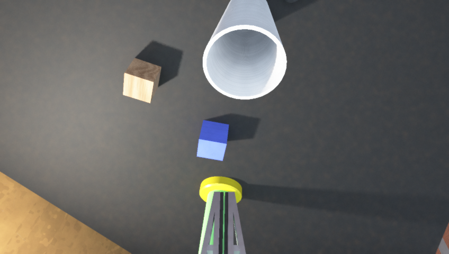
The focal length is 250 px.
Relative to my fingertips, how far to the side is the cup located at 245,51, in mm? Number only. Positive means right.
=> +20
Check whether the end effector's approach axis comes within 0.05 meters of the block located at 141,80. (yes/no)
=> No.
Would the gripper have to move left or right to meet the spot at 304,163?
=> right
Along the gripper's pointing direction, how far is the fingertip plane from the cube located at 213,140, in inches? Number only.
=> 7.4
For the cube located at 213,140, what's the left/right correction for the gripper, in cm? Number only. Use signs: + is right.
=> -2.0
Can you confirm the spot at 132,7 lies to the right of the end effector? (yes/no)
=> No.
